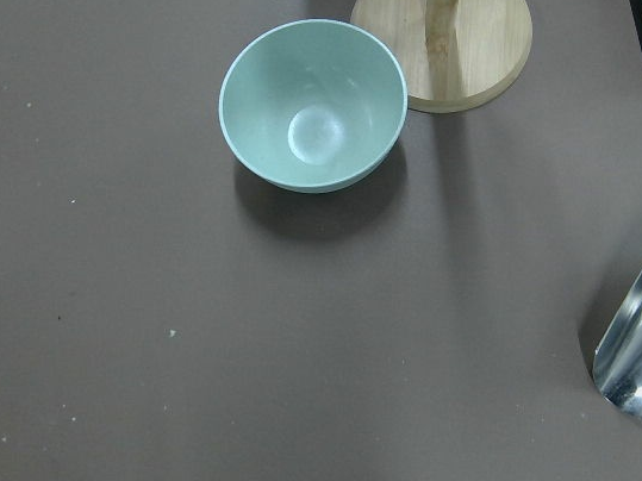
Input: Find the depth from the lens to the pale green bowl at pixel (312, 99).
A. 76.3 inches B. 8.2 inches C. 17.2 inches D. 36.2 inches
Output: C
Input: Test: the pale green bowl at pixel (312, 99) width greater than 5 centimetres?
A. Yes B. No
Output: A
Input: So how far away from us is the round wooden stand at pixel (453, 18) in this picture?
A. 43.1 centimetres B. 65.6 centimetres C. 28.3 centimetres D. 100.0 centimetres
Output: A
